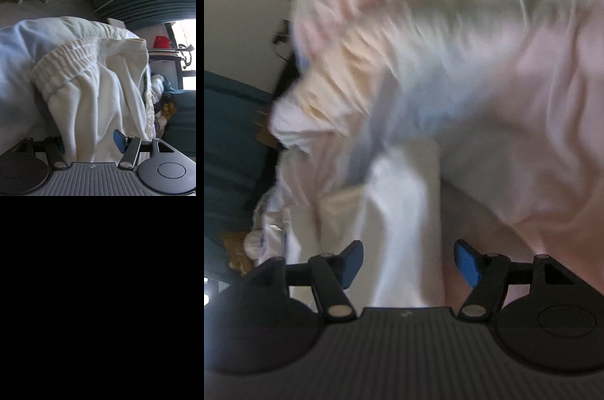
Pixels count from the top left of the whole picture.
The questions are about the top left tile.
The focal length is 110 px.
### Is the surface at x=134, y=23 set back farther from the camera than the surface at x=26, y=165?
yes

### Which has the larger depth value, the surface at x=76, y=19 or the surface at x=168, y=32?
surface at x=168, y=32

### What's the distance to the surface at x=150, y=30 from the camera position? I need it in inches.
47.5

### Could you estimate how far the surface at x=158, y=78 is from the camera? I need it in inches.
46.0

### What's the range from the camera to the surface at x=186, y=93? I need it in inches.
45.2

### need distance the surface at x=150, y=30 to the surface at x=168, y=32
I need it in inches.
9.9

